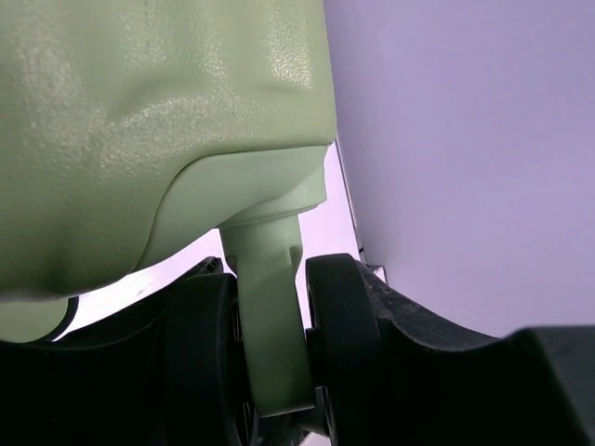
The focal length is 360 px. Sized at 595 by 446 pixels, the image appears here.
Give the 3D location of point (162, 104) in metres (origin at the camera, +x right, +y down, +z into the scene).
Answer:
(-0.028, -0.026, 0.073)

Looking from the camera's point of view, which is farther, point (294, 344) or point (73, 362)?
point (294, 344)

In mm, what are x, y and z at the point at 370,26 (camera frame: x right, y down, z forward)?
(105, -312, 541)

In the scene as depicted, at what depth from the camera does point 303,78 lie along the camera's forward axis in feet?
0.313

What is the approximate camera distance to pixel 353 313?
87 millimetres

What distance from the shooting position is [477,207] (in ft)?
1.775

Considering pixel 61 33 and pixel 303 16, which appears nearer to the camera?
pixel 61 33

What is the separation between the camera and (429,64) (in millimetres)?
513

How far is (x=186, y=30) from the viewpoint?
7.4 cm

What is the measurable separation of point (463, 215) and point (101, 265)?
0.564m

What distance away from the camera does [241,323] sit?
96 millimetres

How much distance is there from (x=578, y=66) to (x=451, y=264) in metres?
0.315

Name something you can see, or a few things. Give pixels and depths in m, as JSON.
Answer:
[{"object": "corner wheel", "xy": [266, 280], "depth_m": 0.101}]

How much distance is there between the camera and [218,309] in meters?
0.088

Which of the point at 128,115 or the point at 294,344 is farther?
the point at 294,344

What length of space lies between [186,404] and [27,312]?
0.229m

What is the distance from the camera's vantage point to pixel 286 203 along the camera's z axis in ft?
0.338
